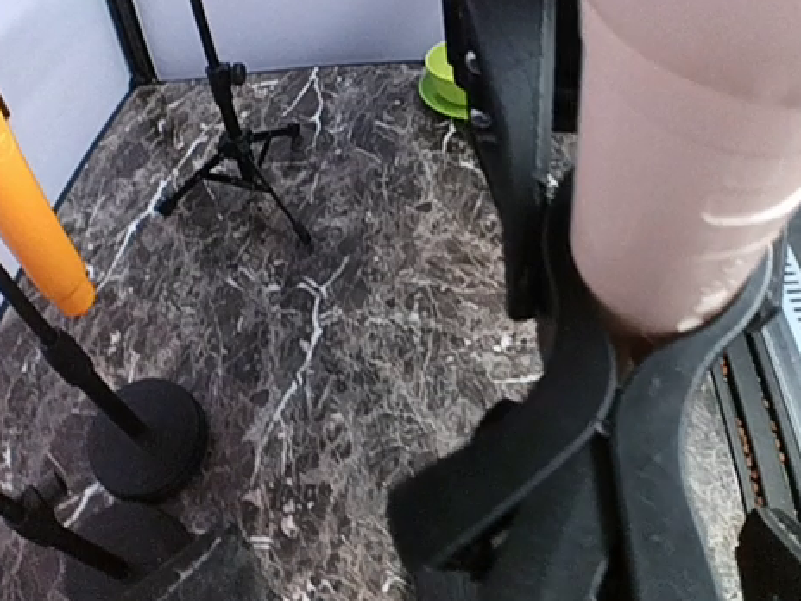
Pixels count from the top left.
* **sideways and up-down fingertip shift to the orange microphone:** left 227 millimeters; up 24 millimeters
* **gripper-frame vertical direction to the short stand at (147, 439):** down
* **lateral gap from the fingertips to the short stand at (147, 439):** left 269 millimeters
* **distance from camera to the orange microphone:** 211 millimeters
